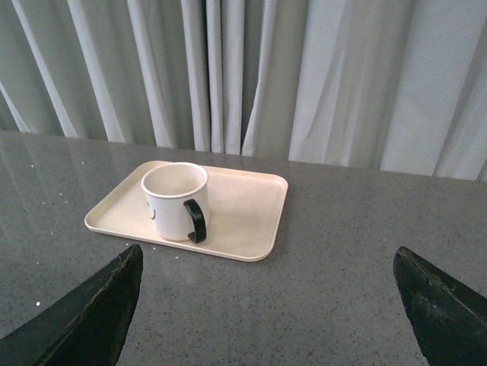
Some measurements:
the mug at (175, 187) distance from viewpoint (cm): 47.4
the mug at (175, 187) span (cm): 11.9
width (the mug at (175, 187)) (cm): 8.3
